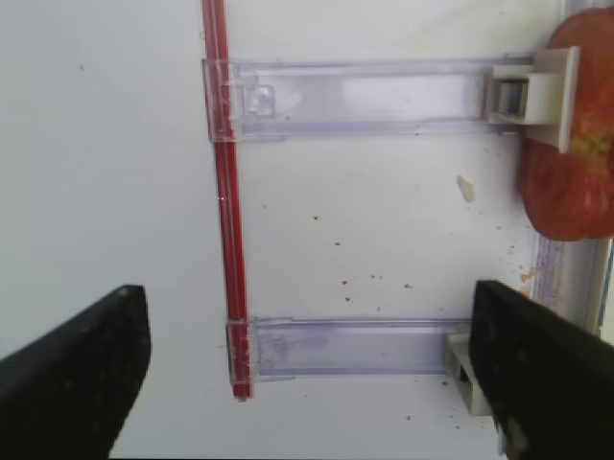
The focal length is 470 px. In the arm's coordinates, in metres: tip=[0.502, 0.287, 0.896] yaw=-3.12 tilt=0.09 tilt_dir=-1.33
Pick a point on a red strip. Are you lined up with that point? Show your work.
Red strip: at (216, 40)
Spot straight below the gripper: (312, 192)
Gap right in the image: about -0.045 m
Gap up in the image: about 0.074 m
Image right, in the arm's axes = (cos(yaw), sin(yaw)) = (cos(-3.12), sin(-3.12)) = (-1.000, -0.022)
Image up, in the arm's axes = (-sin(yaw), cos(yaw)) = (0.022, -1.000)
Move = gap right * image right + gap up * image up = -0.045 * (-1.000, -0.022) + 0.074 * (0.022, -1.000) = (0.047, -0.073) m
Goal = tip + move = (0.502, 0.287) + (0.047, -0.073) = (0.549, 0.214) m
Length of the move = sqrt(0.047^2 + (-0.073)^2) = 0.087 m
Lined up (within 0.02 m)? 0.087 >= 0.02, so no
